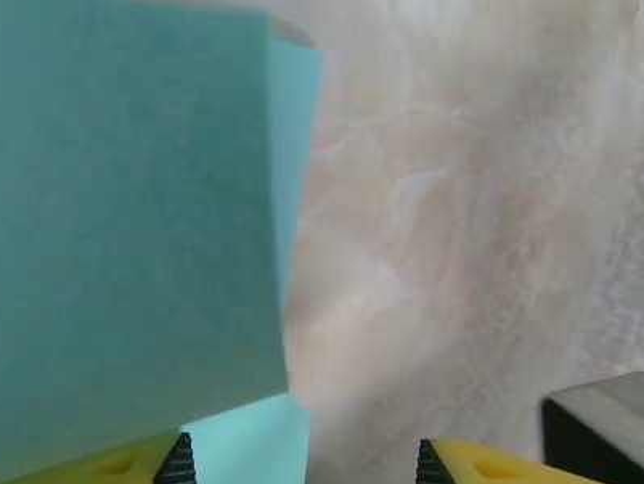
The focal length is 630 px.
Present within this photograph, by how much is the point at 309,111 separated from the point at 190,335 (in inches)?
1.52

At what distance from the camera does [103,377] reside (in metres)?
0.079

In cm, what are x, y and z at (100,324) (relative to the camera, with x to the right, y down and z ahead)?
(-2.7, 1.0, 7.7)

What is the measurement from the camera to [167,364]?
3.42 inches

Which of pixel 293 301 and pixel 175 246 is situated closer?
pixel 175 246

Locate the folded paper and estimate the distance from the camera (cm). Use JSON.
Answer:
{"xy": [101, 216], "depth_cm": 7.3}

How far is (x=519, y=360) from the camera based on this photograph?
20.7cm

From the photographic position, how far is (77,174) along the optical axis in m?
0.069

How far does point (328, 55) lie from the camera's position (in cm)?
9.9

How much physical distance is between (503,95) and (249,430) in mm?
95

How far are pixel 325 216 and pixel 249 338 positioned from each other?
25 millimetres

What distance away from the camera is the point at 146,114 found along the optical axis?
0.074 m

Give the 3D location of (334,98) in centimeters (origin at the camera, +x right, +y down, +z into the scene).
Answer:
(0.2, -2.3, 10.3)

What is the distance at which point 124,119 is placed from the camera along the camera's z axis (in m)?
0.072

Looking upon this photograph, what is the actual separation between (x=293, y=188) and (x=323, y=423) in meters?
0.052

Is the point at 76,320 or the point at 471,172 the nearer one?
the point at 76,320

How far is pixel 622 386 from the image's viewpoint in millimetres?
122

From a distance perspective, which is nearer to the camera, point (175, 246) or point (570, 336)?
point (175, 246)
